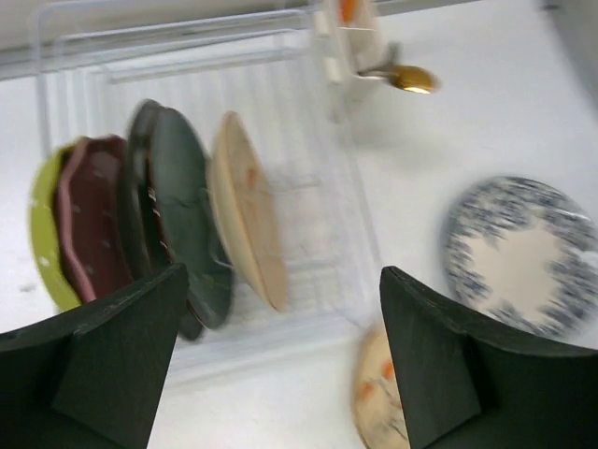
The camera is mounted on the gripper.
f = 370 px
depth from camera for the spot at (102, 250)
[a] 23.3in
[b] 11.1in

[b]

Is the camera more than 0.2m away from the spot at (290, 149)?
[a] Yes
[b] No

[a]

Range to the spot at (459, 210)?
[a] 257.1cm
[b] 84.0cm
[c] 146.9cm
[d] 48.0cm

[d]

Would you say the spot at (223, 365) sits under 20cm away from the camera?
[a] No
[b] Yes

[a]

